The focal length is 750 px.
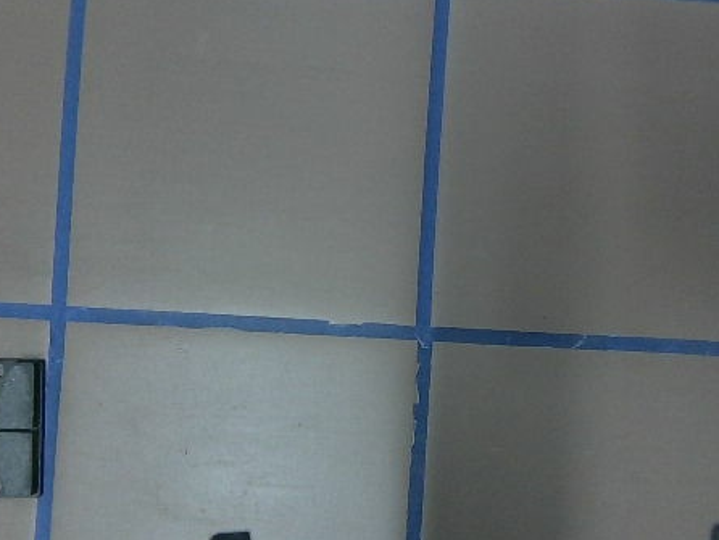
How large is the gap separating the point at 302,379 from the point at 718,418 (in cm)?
27.8

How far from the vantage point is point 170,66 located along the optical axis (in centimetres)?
50.9

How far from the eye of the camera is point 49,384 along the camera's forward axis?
1.659ft

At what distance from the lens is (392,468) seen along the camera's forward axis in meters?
0.492

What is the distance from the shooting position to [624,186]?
49.0 centimetres

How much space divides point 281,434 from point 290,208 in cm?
14.9

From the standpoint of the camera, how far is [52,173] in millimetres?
511

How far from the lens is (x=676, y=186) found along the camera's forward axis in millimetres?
488

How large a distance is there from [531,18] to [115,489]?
1.364ft

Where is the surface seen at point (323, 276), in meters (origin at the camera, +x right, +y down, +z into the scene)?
(-0.024, 0.004, 0.499)

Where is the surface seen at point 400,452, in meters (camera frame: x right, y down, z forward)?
(0.027, 0.120, 0.492)

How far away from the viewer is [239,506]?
497mm

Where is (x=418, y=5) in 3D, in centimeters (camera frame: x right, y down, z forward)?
(4.0, -17.7, 50.1)

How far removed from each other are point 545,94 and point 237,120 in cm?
20.6

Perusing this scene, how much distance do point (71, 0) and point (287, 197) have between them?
0.636ft

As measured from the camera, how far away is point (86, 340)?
19.92 inches

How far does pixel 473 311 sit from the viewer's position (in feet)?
1.616

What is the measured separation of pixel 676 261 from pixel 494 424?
16.4 cm
